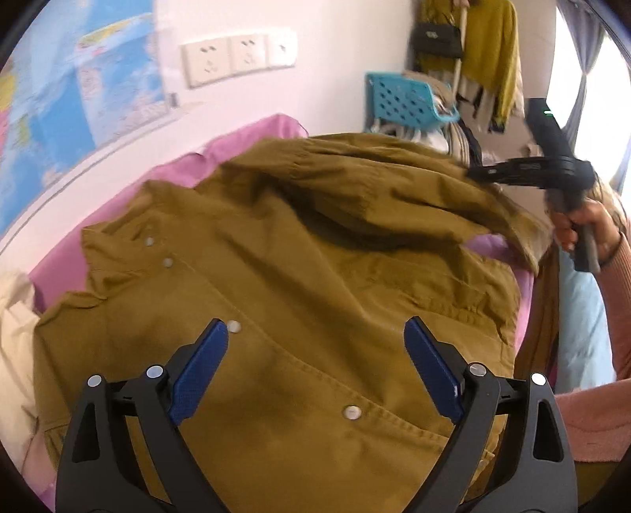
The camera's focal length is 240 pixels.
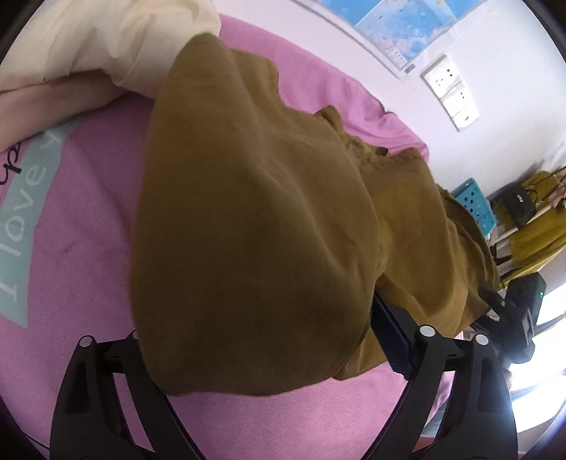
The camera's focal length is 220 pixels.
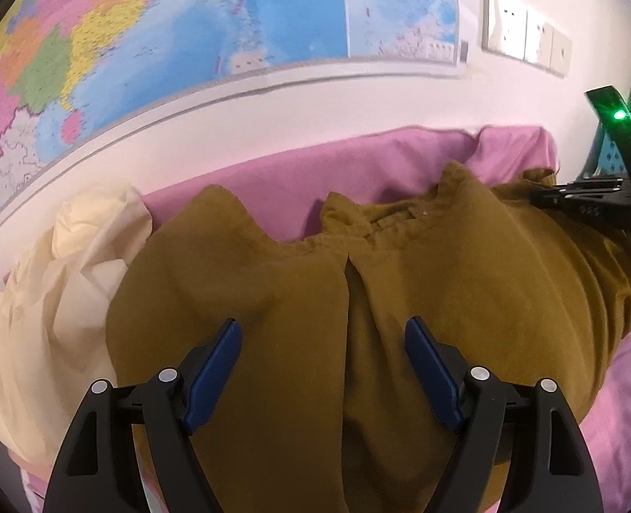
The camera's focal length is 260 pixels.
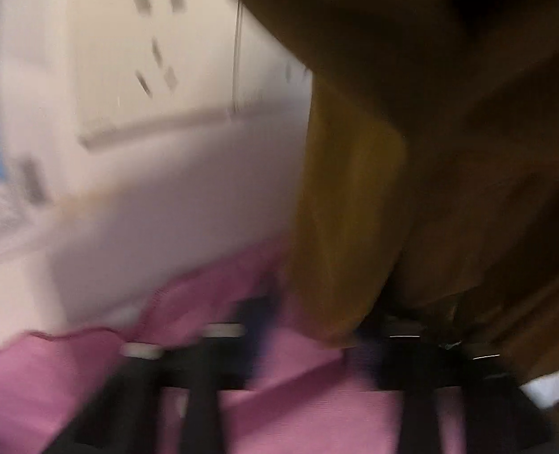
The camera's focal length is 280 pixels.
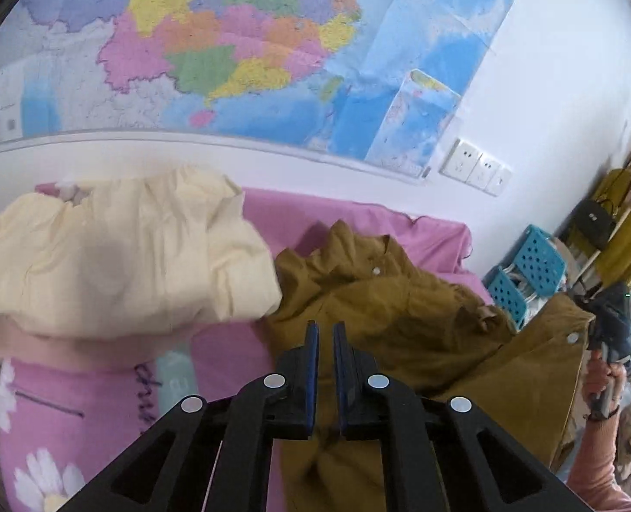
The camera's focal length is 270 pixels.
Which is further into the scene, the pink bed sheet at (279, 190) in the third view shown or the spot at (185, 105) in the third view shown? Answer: The pink bed sheet at (279, 190) in the third view shown.
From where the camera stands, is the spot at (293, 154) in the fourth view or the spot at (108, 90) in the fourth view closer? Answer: The spot at (108, 90) in the fourth view.
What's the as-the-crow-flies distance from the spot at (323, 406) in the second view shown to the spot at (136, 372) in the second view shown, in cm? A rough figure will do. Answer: 14 centimetres.
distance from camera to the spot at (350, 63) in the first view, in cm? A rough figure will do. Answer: 57 centimetres.
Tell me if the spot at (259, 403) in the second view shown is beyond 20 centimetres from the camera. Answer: No.
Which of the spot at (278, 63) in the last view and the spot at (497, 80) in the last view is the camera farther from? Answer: The spot at (497, 80) in the last view.
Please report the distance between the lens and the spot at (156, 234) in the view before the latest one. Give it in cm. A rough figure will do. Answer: 21 centimetres.
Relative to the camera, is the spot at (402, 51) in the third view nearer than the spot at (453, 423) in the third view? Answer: No.
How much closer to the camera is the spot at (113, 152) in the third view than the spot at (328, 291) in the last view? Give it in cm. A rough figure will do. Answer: 16 centimetres.
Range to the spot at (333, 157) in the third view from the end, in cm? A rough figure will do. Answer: 24 centimetres.
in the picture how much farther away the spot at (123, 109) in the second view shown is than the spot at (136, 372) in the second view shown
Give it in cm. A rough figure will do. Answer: 9 centimetres.
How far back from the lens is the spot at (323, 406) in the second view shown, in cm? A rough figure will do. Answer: 12 centimetres.
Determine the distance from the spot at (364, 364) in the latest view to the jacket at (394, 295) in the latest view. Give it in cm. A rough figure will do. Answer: 26 centimetres.
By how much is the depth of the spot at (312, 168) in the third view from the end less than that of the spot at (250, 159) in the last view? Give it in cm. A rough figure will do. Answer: 14 centimetres.
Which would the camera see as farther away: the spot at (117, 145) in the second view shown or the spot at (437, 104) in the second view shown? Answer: The spot at (437, 104) in the second view shown.
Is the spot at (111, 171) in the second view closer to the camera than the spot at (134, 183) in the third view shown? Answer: Yes.
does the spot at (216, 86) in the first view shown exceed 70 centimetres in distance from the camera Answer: No.
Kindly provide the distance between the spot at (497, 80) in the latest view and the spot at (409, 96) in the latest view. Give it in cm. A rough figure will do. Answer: 22 centimetres.
